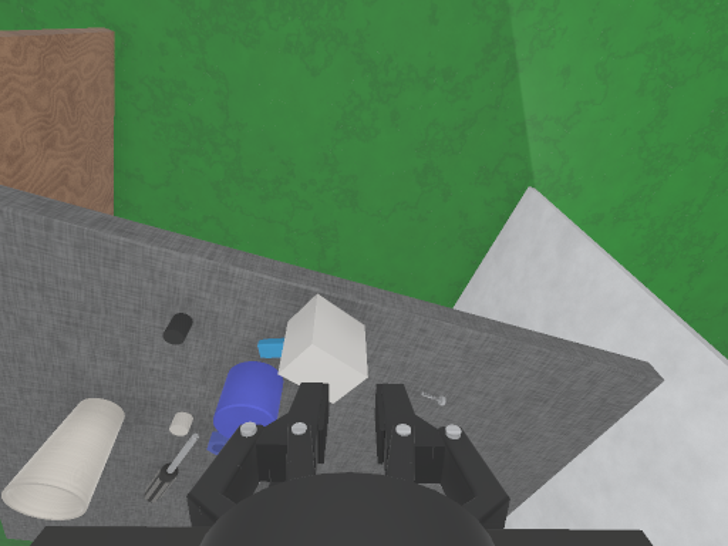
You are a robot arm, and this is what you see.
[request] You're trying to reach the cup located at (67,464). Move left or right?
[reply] left
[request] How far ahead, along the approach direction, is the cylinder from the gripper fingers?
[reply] roughly 16.3 cm
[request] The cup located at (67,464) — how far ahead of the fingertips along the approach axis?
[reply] roughly 14.3 cm
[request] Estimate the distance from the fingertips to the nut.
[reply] roughly 35.2 cm
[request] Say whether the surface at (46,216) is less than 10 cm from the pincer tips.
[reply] no
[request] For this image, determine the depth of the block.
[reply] roughly 28.5 cm
